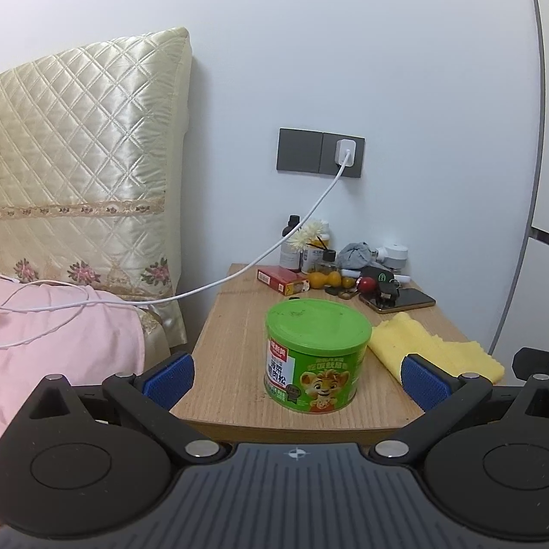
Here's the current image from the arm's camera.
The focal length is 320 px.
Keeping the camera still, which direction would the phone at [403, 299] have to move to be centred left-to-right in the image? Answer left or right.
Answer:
left
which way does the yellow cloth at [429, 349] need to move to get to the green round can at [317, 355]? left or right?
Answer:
left
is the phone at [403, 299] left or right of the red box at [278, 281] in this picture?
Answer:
right
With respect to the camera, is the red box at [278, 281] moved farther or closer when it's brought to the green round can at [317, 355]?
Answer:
closer
